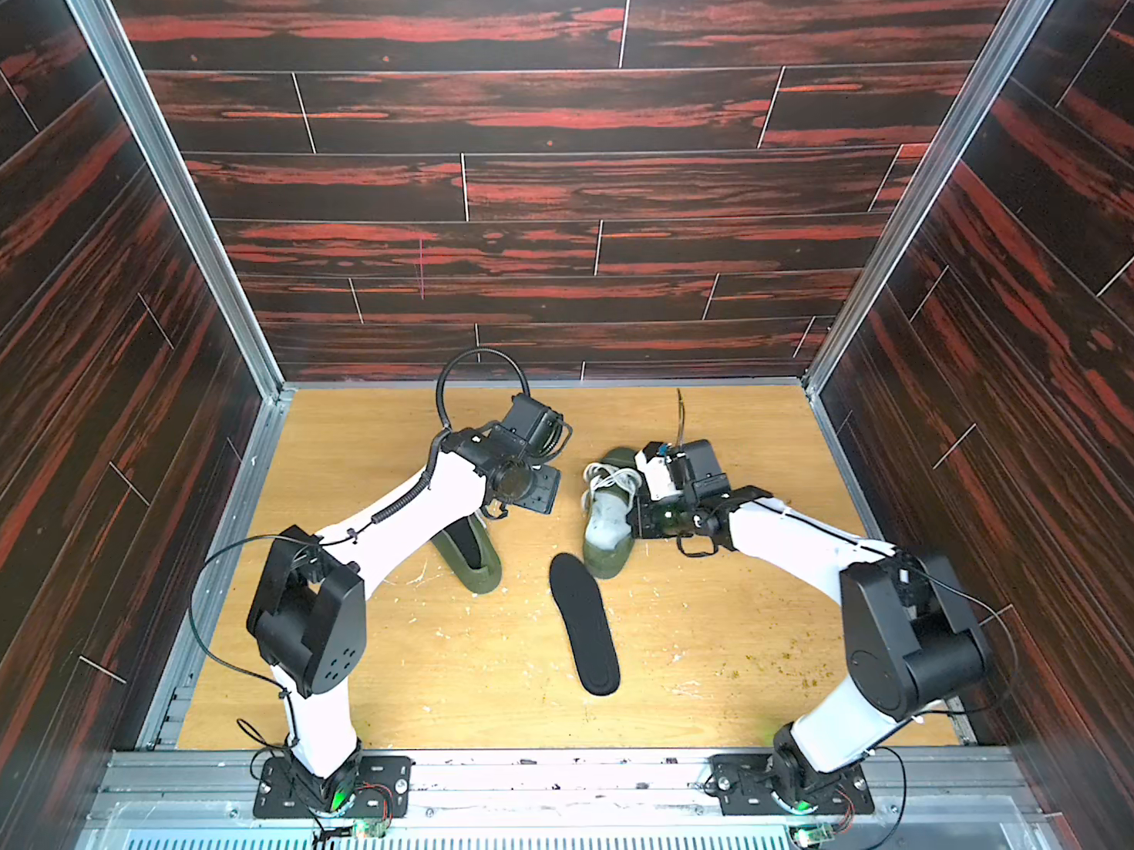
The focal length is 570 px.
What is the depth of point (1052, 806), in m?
0.721
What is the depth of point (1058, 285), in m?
0.691
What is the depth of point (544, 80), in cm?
78.6
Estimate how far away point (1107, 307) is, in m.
0.632
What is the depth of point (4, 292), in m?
0.615
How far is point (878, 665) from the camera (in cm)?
47.6
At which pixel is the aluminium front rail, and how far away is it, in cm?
(155, 798), 74.1 cm
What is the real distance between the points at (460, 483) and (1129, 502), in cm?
72.5
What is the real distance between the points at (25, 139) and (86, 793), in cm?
80.8
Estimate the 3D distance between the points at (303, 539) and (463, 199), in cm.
65.0
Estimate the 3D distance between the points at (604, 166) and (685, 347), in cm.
42.4
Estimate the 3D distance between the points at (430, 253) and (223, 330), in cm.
44.5
